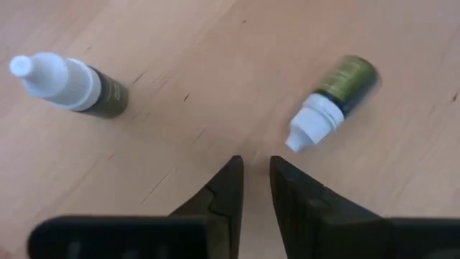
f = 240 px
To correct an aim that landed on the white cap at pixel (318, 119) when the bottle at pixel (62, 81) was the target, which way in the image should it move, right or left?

left

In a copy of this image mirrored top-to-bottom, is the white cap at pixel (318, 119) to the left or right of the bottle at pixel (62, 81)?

right

